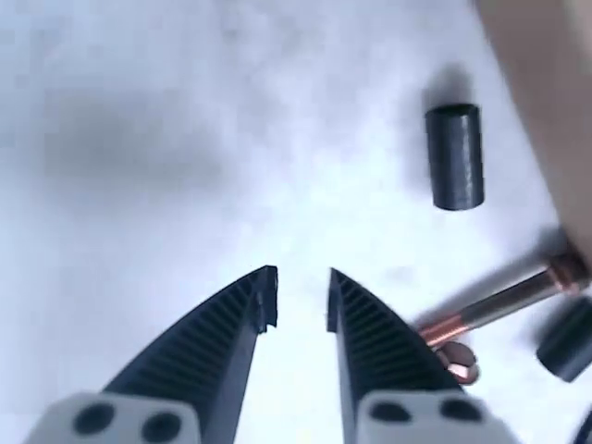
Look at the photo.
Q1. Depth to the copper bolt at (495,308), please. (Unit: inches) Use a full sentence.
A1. The copper bolt at (495,308) has a depth from the camera of 6.8in.

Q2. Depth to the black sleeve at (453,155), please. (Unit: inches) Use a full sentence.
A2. The black sleeve at (453,155) has a depth from the camera of 5.6in.

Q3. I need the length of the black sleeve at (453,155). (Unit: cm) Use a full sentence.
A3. In real life, the black sleeve at (453,155) is about 3.6cm long.

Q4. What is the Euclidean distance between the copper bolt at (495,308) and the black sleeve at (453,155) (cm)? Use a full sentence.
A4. The vector from the copper bolt at (495,308) to the black sleeve at (453,155) has a length of 7.2cm.

